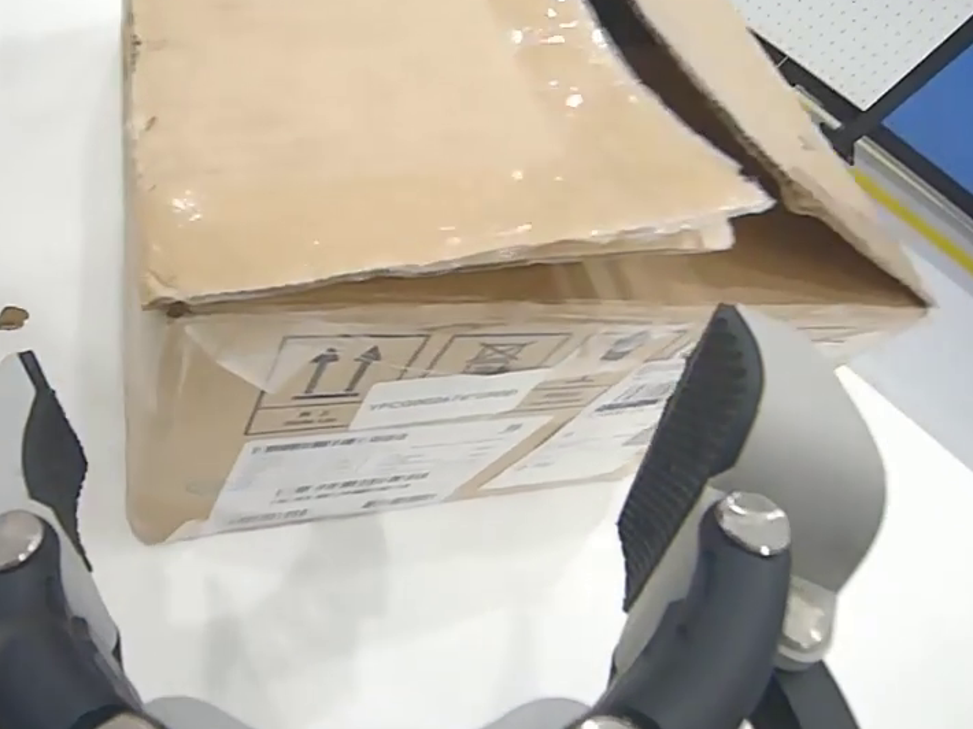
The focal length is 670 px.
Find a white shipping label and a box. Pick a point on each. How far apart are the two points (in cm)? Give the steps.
White shipping label: pixel (335, 474), depth ~ 22.3 cm
Box: pixel (455, 152), depth ~ 14.1 cm
Offset across the image ~ 9.6 cm
Depth offset = 22.3 - 14.1 = 8.2 cm
Total distance = sqrt(offset across the image**2 + depth offset**2) = sqrt(9.6**2 + 8.2**2) = 12.6 cm
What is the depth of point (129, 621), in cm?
23.1
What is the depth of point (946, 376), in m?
1.569
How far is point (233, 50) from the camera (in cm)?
14.7
